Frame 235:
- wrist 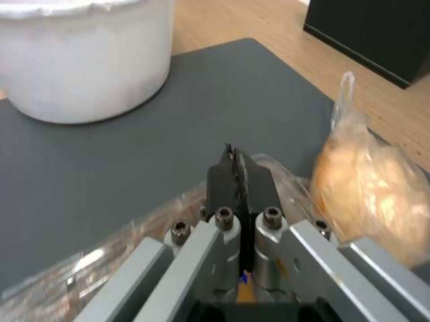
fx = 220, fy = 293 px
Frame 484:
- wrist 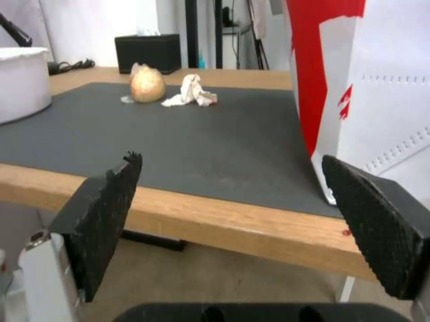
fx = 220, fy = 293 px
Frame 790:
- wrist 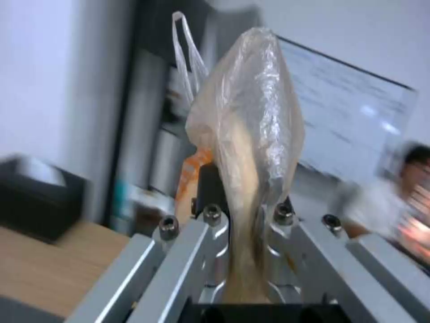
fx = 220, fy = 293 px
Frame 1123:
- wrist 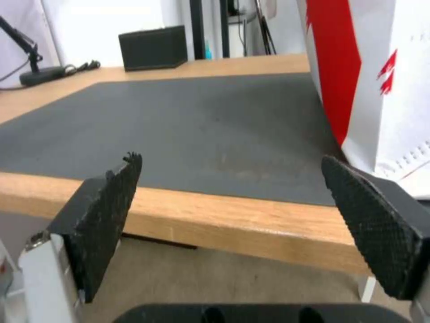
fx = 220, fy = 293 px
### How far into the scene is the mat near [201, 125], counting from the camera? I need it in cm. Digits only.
35.8

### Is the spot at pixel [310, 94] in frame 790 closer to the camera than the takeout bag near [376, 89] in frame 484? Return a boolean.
False

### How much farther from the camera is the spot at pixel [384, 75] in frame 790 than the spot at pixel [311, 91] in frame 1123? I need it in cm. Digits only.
198.6

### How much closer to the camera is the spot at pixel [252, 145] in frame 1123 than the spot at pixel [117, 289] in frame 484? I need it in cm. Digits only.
78.0

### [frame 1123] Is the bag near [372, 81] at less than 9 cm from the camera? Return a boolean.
False

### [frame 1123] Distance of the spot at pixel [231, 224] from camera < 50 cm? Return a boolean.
True

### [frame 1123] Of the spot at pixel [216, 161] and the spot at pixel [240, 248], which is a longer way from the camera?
spot at pixel [216, 161]

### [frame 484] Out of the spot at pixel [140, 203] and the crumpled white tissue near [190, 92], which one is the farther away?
crumpled white tissue near [190, 92]

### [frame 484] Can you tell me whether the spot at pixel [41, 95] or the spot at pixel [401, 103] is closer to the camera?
spot at pixel [401, 103]

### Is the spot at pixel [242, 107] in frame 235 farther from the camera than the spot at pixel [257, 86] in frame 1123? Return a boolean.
False

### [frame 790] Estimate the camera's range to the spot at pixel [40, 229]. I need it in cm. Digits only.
51.6

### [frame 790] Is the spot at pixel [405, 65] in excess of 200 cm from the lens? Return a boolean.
True

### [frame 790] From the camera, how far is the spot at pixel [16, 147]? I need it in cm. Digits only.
62.0

